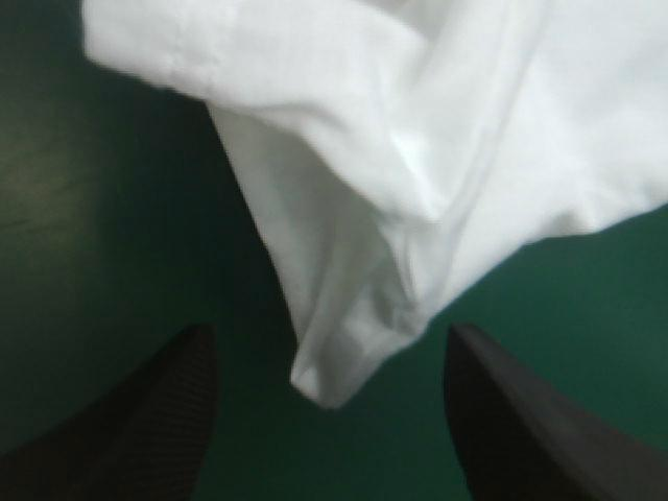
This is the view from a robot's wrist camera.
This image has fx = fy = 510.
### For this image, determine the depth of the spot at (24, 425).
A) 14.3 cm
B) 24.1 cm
A

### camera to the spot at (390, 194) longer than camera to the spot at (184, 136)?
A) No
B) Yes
A

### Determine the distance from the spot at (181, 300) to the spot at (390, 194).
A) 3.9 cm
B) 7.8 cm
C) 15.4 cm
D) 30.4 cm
B

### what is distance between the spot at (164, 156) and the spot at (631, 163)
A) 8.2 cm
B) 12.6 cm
B

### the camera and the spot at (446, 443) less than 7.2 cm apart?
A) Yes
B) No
B

